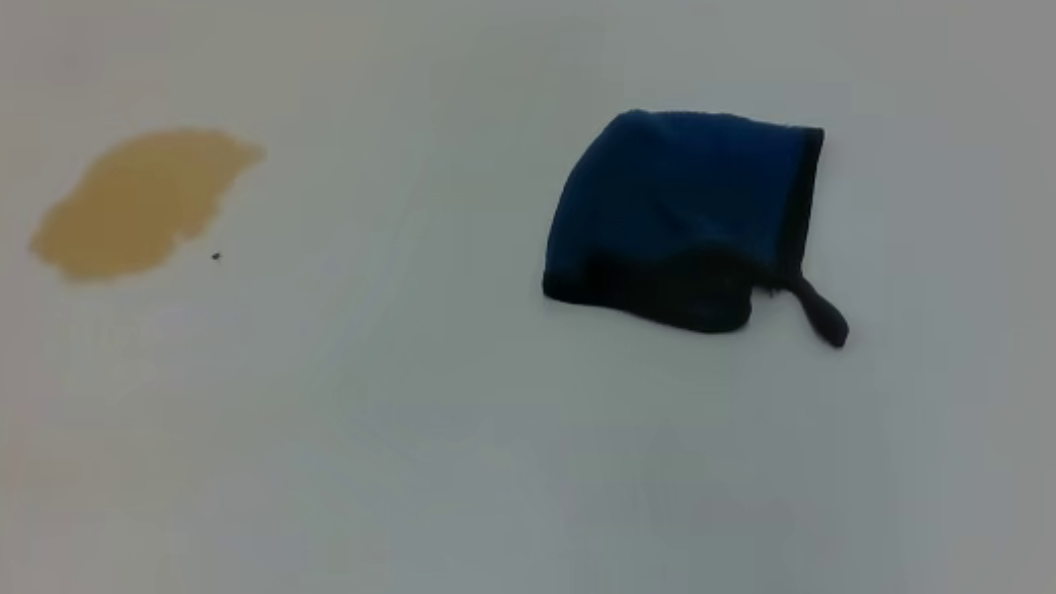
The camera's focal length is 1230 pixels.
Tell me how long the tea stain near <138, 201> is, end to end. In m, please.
0.107 metres
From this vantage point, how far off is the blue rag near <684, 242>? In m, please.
0.593 metres
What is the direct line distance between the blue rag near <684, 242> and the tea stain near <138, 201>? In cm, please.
27.0 centimetres
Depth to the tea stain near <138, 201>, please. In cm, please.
61.6 centimetres
